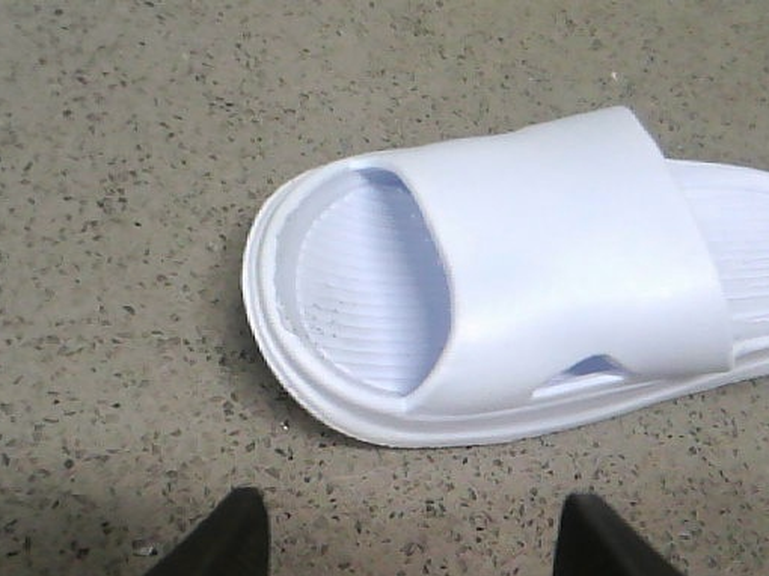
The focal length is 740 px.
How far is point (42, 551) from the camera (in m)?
0.171
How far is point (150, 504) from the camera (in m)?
0.184
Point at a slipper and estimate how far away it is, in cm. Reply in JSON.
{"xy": [548, 278], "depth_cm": 19.8}
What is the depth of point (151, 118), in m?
0.237
